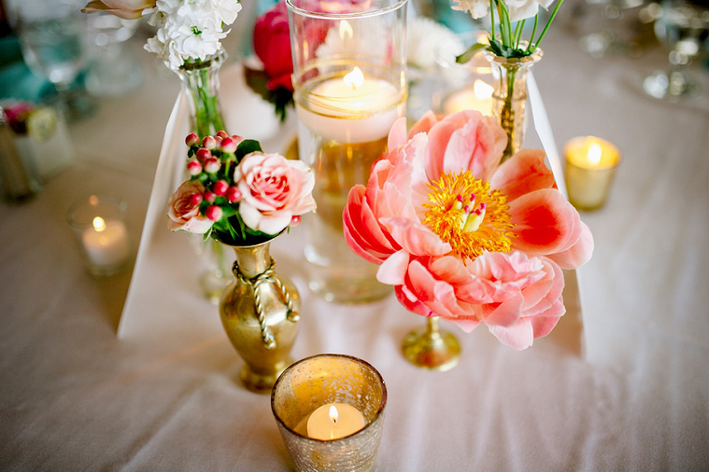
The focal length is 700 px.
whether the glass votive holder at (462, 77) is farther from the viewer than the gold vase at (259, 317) yes
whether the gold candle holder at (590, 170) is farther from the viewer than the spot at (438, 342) yes
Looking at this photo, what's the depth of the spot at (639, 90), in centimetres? 80.7cm.
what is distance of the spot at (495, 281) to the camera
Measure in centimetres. 40.9cm.
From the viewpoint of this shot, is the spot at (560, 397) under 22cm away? no
